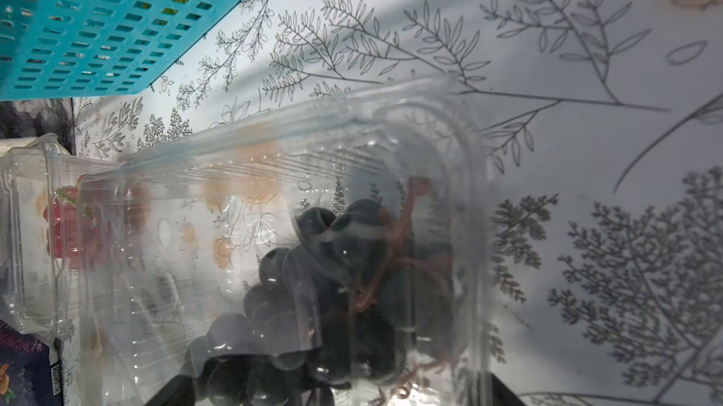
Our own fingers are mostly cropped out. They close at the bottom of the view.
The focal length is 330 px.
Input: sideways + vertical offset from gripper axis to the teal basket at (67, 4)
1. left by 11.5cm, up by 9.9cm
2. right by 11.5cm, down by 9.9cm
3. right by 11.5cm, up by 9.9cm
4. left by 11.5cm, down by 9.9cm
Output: 1
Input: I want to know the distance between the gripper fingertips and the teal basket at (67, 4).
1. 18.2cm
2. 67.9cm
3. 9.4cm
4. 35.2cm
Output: 1
